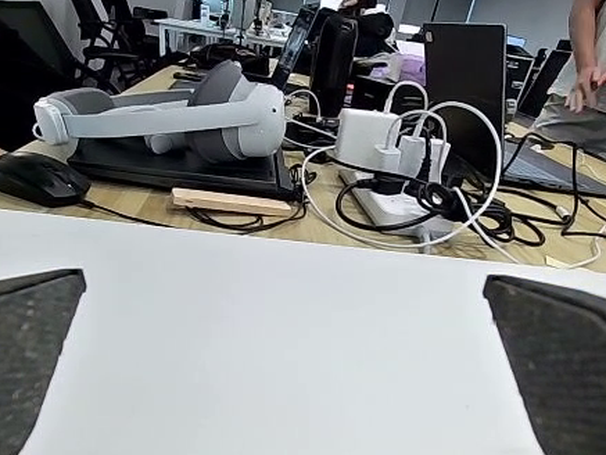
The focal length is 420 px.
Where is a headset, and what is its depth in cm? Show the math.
Location: (229, 121)
Edge pixels: (37, 137), (283, 104)
Size in pixels = √((283 − 37)² + (137 − 104)²) = 248 px
True size ≈ 28.9 cm
Distance from the camera = focal length × true size ÷ size in pixels = 420 × 28.9 ÷ 248 = 48.9 cm
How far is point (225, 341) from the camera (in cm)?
28.1
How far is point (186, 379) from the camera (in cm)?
24.9
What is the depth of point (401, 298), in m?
0.357
